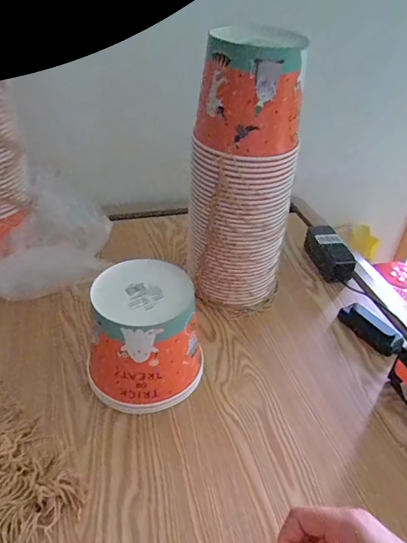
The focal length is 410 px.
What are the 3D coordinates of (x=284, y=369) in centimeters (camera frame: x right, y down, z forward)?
(12.3, 15.0, 63.1)

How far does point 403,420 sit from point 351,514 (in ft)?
1.055

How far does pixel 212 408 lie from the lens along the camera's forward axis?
0.569 metres

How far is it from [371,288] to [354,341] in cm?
17.5

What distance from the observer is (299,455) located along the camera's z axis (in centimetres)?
52.1

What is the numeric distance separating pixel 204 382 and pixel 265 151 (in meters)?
0.340

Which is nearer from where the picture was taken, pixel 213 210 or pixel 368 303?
pixel 213 210

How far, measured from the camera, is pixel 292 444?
53.2 centimetres

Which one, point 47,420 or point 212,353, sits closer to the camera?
point 47,420

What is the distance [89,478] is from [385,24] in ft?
5.046

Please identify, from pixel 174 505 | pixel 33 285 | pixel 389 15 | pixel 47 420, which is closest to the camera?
pixel 174 505

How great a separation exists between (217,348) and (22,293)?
1.076 ft

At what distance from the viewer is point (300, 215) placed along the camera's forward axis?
3.337 ft

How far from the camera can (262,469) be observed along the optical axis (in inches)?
19.85

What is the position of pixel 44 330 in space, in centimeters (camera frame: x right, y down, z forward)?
(-25.5, 9.4, 66.2)

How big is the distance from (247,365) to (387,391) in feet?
0.674

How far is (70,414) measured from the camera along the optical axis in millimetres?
547

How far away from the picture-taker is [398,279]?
3.658 feet

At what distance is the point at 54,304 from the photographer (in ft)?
2.308

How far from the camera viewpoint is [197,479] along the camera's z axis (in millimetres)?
492

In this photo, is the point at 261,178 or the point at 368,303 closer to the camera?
the point at 261,178

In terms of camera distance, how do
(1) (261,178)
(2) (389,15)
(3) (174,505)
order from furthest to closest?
(2) (389,15) > (1) (261,178) > (3) (174,505)

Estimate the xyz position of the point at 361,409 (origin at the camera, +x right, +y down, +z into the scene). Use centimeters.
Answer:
(22.3, 19.4, 58.2)
